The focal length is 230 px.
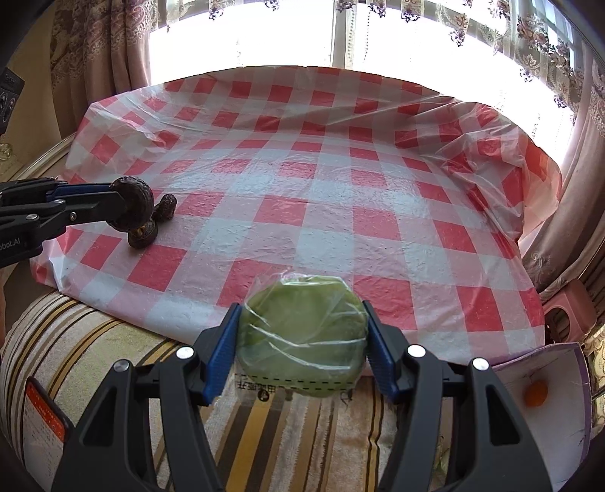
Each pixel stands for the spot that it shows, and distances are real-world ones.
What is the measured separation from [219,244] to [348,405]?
193 millimetres

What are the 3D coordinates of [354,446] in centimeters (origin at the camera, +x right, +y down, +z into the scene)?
(3.5, 13.0, 10.9)

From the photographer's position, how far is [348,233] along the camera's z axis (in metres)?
0.251

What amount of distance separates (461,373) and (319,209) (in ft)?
0.788

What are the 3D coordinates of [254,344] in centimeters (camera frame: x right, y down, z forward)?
(-2.1, 4.2, 9.5)

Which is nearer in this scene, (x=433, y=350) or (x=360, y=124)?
(x=433, y=350)

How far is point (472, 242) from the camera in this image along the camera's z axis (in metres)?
0.250

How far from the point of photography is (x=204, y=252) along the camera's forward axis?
8.87 inches

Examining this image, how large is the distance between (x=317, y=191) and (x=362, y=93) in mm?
393

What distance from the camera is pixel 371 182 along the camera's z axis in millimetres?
334

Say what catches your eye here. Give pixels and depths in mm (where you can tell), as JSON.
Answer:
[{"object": "white box", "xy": [548, 374]}, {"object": "pink stool", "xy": [570, 310]}, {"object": "small orange fruit", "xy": [535, 393]}, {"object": "striped cushion", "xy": [264, 427], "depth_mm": 110}, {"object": "cloth", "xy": [154, 268], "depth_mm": 208}]

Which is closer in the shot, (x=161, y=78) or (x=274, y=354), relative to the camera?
(x=274, y=354)

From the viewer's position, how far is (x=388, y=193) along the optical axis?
317 mm

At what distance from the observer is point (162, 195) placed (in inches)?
11.95

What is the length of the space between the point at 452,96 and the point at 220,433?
71.1 centimetres

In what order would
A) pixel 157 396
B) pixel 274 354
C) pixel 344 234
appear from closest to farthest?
pixel 157 396 < pixel 274 354 < pixel 344 234

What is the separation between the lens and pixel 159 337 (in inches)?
6.19

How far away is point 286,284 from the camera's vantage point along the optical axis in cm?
11.1
